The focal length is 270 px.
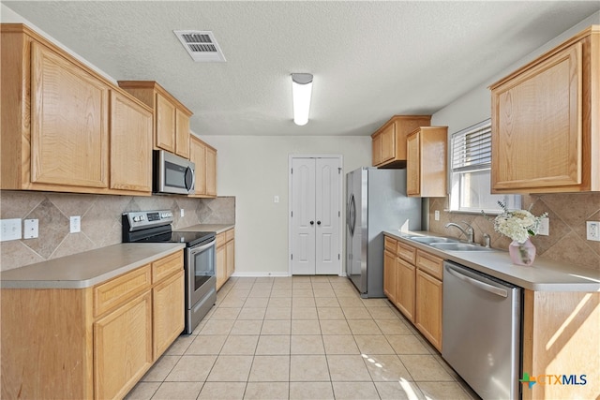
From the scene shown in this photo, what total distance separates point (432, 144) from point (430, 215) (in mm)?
942

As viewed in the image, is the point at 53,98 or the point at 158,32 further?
the point at 158,32

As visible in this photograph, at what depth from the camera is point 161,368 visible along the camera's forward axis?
6.84 ft

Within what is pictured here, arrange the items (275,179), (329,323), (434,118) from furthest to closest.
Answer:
1. (275,179)
2. (434,118)
3. (329,323)

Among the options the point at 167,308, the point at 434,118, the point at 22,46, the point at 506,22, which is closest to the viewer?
the point at 22,46

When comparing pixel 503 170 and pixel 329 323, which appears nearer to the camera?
pixel 503 170

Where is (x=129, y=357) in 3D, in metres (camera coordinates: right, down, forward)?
(-1.08, 1.00, 1.69)

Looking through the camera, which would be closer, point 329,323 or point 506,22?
point 506,22

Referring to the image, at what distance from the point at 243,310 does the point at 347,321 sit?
1.22 metres

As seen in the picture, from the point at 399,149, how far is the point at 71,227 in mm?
3551

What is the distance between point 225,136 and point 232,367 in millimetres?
3561

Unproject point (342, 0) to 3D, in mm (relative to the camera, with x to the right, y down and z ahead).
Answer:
(242, -1131, 1512)

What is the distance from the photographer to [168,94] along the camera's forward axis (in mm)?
2688

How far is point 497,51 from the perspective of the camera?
1999 mm

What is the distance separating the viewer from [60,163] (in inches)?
58.9

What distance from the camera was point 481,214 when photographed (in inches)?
101

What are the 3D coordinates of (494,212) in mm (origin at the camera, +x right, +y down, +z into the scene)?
(1769, 111, 2428)

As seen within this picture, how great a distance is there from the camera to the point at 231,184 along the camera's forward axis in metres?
4.61

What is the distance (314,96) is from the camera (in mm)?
2869

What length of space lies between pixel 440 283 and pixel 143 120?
2840mm

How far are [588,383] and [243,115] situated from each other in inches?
146

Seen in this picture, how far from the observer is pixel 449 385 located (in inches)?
74.5

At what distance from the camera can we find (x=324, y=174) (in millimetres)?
4637
